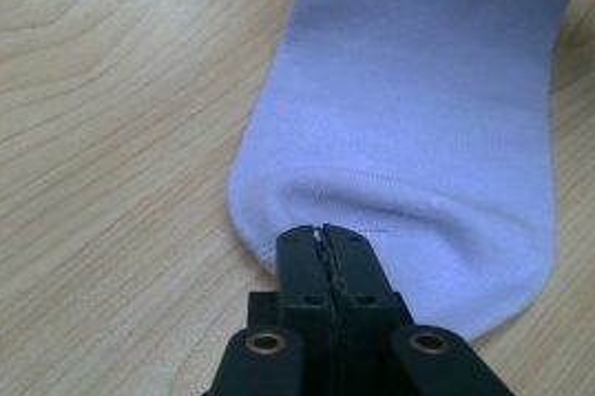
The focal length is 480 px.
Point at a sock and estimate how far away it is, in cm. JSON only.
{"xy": [397, 144], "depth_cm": 11.5}
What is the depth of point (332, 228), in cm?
9.3
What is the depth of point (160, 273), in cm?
11.6
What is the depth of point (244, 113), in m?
0.14
